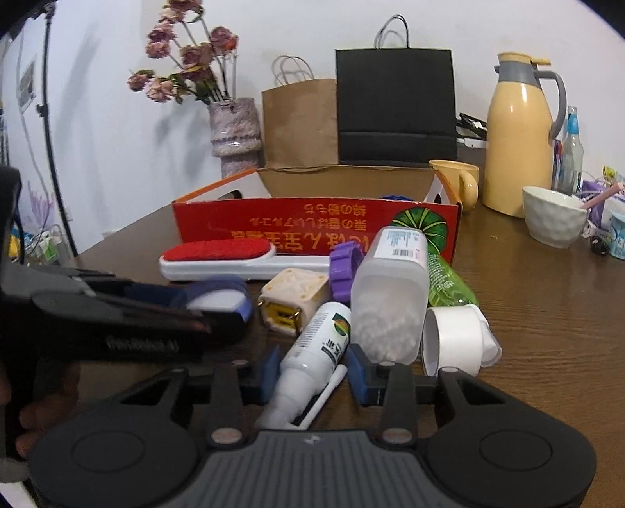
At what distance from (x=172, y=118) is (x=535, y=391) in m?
1.07

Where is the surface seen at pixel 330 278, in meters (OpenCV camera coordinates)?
(0.011, -0.003, 0.198)

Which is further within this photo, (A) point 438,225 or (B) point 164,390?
(A) point 438,225

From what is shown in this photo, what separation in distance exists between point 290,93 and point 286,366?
681mm

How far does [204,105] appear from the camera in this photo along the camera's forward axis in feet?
2.36

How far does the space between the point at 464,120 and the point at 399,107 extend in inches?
5.67

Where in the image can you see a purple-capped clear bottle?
(387, 297)

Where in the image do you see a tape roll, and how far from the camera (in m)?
(453,340), 0.134 m

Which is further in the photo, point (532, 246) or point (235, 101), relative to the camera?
point (235, 101)

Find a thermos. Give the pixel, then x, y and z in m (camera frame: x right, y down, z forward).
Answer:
(520, 141), at (0.343, -0.234, 0.350)

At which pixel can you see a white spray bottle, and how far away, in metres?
(313, 348), 0.142 metres

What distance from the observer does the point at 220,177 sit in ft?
2.71

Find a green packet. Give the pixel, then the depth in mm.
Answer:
(445, 281), 201 mm

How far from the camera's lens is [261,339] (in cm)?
20.5

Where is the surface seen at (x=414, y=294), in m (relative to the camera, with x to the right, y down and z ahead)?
(0.053, 0.007, 0.148)

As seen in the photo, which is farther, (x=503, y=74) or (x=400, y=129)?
(x=400, y=129)

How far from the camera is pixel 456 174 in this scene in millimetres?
417

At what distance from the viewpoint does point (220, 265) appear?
0.26m

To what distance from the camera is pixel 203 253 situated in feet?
0.90

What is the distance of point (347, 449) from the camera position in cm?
5.1

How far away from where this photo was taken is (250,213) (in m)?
0.29

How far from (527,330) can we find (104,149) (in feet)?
4.62
